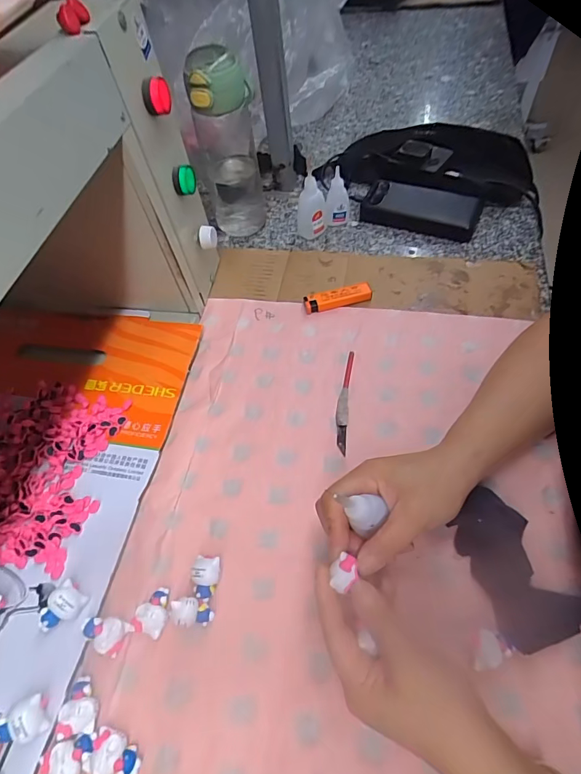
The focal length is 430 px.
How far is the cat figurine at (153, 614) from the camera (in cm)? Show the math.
Edge pixels: (166, 588), (147, 636)
Real size across the view ≈ 4.1 cm
Size in pixels = sqrt((166 - 147)^2 + (636 - 588)^2) = 52 px
Distance = focal length * real size / size in pixels = 430 * 4.1 / 52 = 33.9 cm
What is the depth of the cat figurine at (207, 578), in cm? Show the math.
Edge pixels: (206, 556), (203, 601)
Real size across the view ≈ 3.7 cm
Size in pixels = sqrt((206 - 203)^2 + (601 - 556)^2) = 45 px
Distance = focal length * real size / size in pixels = 430 * 3.7 / 45 = 35.4 cm
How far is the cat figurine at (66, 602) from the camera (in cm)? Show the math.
Edge pixels: (39, 627), (78, 589)
Real size across the view ≈ 4.3 cm
Size in pixels = sqrt((78 - 39)^2 + (627 - 589)^2) = 54 px
Distance = focal length * real size / size in pixels = 430 * 4.3 / 54 = 34.2 cm
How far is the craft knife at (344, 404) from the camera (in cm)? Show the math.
Edge pixels: (351, 351), (341, 455)
Real size across the view ≈ 10.8 cm
Size in pixels = sqrt((351 - 341)^2 + (455 - 351)^2) = 104 px
Distance = focal length * real size / size in pixels = 430 * 10.8 / 104 = 44.7 cm
